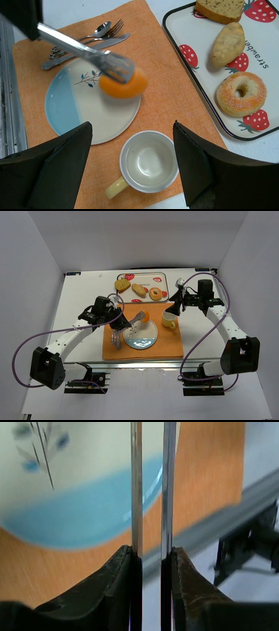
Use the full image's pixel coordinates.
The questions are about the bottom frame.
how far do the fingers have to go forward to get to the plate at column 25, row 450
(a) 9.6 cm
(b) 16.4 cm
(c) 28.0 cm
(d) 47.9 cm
(a)
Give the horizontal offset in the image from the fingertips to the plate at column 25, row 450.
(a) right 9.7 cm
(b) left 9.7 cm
(b)
